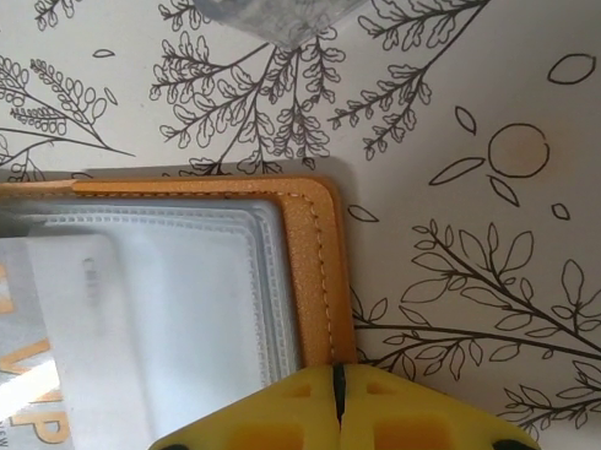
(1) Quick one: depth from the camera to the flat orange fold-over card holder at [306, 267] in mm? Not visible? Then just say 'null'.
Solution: 89mm
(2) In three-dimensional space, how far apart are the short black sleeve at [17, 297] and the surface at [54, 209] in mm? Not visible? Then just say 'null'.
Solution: null
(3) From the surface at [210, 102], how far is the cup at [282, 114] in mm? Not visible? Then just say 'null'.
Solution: null
